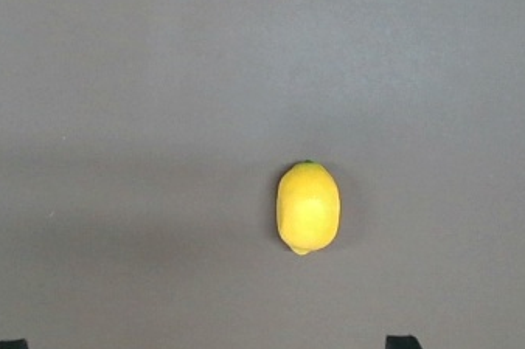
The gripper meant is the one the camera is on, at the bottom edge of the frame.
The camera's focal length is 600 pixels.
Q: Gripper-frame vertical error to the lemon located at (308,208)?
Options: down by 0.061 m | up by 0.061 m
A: down by 0.061 m
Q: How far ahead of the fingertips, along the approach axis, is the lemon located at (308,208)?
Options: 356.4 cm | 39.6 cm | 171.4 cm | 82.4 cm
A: 39.6 cm
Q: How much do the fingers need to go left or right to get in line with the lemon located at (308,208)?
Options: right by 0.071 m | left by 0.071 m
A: right by 0.071 m
